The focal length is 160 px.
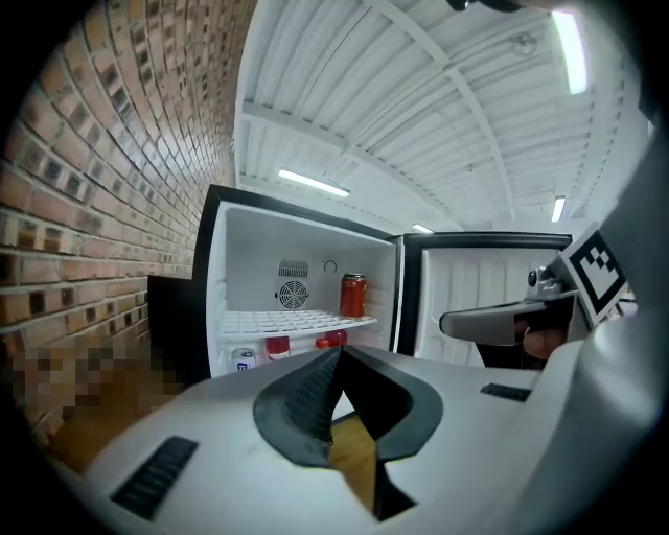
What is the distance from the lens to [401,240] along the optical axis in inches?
14.54

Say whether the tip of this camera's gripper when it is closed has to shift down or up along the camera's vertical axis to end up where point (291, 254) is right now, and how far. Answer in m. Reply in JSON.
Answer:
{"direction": "up", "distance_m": 0.087}

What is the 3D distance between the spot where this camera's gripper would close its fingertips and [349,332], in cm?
38.8

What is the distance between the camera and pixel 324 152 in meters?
1.922

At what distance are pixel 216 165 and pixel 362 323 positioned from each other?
1.619 m

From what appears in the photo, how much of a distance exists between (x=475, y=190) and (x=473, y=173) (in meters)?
0.554

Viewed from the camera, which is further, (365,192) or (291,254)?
(365,192)

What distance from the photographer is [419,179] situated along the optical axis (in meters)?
2.266

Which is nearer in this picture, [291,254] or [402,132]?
[291,254]

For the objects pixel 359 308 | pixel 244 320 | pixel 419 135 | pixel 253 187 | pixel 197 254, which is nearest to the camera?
pixel 197 254

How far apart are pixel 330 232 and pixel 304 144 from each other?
220.5 cm

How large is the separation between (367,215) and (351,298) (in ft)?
12.670

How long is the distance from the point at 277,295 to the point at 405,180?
274.0cm

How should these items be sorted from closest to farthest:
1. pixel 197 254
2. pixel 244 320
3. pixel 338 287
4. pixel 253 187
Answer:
pixel 197 254 < pixel 244 320 < pixel 338 287 < pixel 253 187

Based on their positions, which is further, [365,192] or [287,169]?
[365,192]

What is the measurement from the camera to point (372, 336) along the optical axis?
401mm

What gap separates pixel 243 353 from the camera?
11.42 inches

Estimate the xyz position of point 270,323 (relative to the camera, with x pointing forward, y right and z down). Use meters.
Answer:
(0.299, -0.136, 0.118)

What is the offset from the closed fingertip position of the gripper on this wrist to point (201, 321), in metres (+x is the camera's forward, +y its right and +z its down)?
(0.054, -0.186, 0.020)

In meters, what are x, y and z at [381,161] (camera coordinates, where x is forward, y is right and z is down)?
(2.004, 0.647, -1.526)

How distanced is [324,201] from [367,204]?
3.159 ft

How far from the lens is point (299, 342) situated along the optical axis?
441 millimetres

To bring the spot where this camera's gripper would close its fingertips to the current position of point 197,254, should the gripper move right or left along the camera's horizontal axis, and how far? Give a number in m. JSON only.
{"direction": "left", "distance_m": 0.188}

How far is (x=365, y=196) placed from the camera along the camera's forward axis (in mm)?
3081

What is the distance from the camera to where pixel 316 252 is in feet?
1.564

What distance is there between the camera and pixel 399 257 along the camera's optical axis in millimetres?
371

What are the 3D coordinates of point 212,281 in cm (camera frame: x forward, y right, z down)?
(17.6, -16.3, 2.0)
